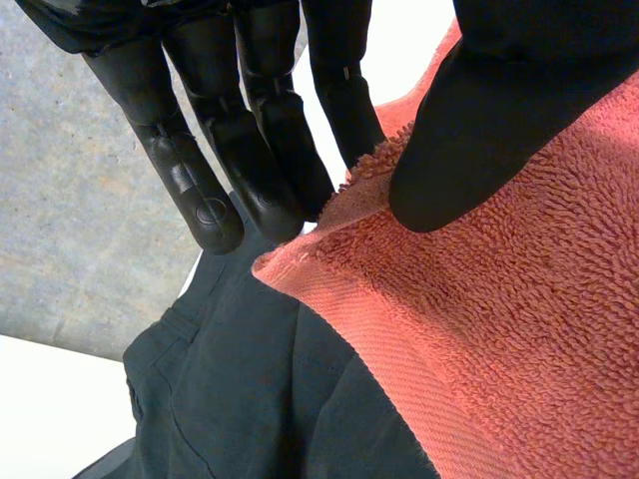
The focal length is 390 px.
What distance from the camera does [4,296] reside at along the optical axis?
0.537 meters

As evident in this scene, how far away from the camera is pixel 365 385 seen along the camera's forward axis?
0.572 feet

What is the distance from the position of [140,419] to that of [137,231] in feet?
1.221

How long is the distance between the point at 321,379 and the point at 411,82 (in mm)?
219

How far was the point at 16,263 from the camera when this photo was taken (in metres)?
0.531

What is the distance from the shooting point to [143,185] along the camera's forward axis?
0.568 meters

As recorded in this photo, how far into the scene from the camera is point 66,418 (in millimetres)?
458

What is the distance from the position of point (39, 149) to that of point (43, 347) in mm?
276

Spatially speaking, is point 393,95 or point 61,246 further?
point 61,246

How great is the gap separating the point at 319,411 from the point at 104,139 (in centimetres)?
50.3

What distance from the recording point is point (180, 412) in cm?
23.8

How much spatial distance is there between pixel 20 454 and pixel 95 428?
3.14 inches

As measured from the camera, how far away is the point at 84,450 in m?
0.430

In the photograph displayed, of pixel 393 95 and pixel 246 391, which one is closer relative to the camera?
pixel 246 391

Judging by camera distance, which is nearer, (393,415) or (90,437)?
(393,415)

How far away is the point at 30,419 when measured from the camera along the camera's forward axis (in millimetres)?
434

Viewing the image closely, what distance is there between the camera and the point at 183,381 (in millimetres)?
253

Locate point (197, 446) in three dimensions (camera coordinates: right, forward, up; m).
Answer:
(-0.068, 0.213, -0.112)

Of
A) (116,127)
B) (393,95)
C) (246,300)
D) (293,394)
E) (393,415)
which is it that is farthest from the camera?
(116,127)

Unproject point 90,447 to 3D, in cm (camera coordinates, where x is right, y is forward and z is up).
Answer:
(-25.9, 43.7, -23.1)

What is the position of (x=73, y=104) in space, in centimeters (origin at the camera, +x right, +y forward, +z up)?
(-32.3, 50.7, 18.1)

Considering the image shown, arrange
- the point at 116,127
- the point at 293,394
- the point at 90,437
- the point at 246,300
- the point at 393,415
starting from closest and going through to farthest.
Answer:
the point at 393,415 → the point at 293,394 → the point at 246,300 → the point at 90,437 → the point at 116,127

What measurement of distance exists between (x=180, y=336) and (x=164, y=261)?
344mm
